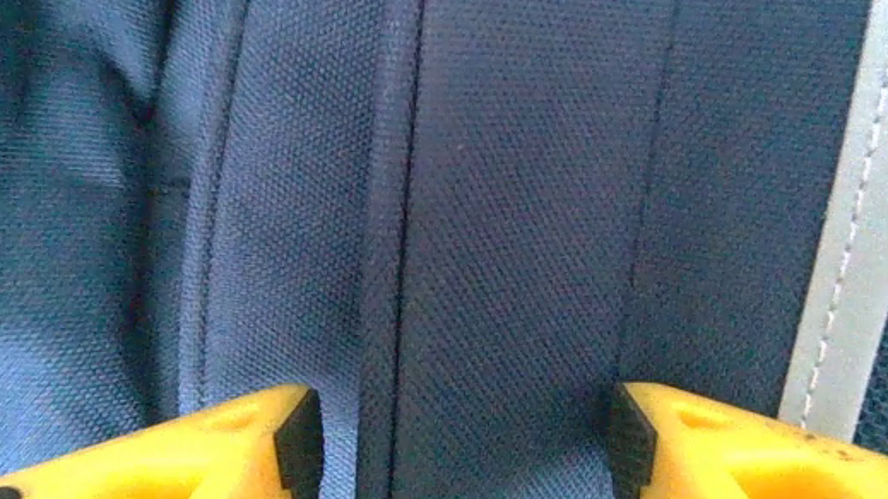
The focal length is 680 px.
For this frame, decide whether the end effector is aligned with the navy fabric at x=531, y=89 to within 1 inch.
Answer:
no
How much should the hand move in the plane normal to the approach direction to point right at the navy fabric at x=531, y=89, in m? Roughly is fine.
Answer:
right by 0.01 meters, up by 0.04 meters
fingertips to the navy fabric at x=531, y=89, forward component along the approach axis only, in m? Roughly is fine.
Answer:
0.01 meters
